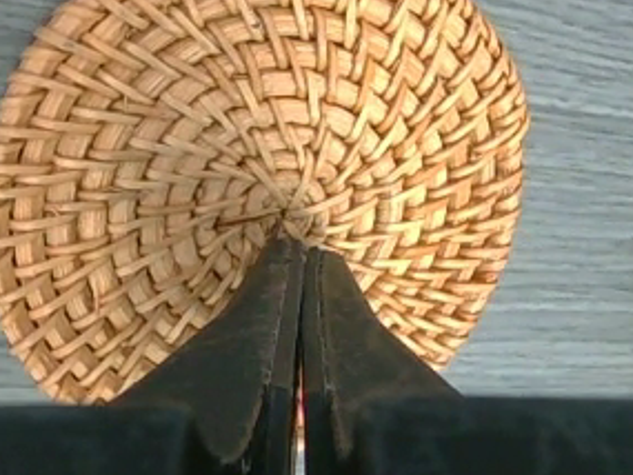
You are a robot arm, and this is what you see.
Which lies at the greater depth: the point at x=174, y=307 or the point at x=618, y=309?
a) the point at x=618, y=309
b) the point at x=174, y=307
a)
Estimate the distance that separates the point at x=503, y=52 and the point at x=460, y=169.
2.2 centimeters
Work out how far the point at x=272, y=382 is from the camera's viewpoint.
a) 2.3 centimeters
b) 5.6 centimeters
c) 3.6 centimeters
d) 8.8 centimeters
d)
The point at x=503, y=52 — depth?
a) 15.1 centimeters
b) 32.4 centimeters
a)
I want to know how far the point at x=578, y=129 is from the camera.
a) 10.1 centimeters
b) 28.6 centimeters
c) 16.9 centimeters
c)
